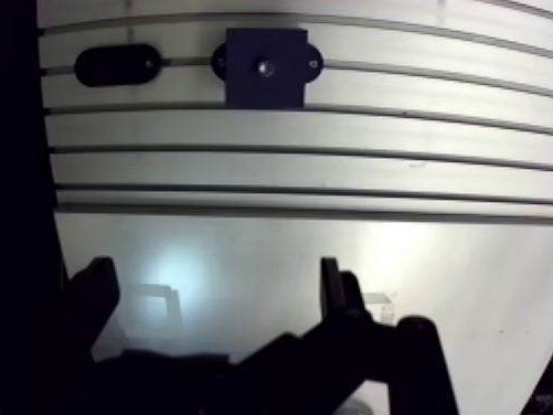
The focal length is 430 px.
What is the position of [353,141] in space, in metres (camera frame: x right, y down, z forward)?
(0.088, -0.075, 0.475)

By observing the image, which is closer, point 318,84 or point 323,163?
point 318,84

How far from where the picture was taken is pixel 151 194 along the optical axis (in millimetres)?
505

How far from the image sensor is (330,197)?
50.5cm

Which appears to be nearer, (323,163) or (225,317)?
(323,163)

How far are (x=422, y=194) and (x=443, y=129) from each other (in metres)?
0.09

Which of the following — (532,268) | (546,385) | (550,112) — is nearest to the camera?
(550,112)

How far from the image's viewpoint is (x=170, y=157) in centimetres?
48.5

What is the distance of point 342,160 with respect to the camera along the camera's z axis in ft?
1.59

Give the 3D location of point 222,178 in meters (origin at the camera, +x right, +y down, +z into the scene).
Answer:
(-0.064, -0.034, 0.495)

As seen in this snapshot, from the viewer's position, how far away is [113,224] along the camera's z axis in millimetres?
509

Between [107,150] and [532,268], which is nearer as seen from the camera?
[107,150]

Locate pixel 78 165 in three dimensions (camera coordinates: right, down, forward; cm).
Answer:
(-24.8, -5.4, 48.8)

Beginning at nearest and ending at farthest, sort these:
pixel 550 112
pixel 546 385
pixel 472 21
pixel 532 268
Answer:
pixel 472 21
pixel 550 112
pixel 532 268
pixel 546 385

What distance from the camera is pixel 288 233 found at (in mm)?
512

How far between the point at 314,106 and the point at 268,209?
0.13 metres

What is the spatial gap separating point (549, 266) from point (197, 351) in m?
0.54

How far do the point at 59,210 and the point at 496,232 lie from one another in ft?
1.90

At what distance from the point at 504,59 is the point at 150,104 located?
0.42 metres

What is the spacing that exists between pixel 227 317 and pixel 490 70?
46.5cm

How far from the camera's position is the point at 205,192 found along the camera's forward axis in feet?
1.65

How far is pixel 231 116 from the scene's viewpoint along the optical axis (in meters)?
0.47

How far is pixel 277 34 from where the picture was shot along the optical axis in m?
0.36
